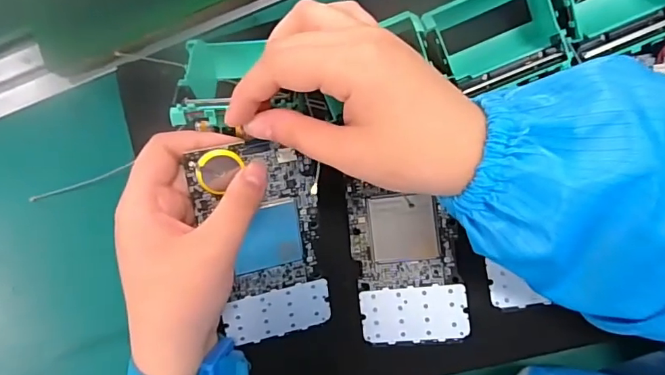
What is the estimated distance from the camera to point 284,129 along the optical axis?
9.03 inches

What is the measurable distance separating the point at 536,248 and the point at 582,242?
2.5cm

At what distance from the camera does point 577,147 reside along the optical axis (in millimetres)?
199

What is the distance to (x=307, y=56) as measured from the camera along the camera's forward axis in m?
0.198

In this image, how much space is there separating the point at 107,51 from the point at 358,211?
0.203 meters

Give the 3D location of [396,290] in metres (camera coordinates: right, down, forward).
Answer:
(0.040, 0.065, 0.308)

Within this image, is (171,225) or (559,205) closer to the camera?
(559,205)

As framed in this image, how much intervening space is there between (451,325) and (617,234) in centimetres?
12.1

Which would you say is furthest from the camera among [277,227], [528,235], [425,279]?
[425,279]

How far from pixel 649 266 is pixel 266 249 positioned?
19.2 cm

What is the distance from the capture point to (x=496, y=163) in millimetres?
208

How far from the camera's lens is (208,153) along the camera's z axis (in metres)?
0.250

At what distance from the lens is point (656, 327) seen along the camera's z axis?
0.244 meters

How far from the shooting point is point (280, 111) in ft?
0.751

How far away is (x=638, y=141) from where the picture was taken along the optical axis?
19.4 cm

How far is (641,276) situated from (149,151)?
0.246 metres

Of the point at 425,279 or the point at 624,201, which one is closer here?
the point at 624,201

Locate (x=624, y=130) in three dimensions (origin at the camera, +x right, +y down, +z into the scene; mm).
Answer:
(116, -23, 196)

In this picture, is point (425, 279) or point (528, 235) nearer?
point (528, 235)

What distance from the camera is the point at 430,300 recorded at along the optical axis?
0.305m

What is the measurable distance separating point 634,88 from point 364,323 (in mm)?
197

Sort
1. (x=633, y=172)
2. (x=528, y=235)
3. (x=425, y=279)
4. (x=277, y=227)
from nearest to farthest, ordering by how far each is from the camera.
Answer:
1. (x=633, y=172)
2. (x=528, y=235)
3. (x=277, y=227)
4. (x=425, y=279)

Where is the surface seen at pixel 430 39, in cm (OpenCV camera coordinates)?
(5.5, -8.3, 27.5)
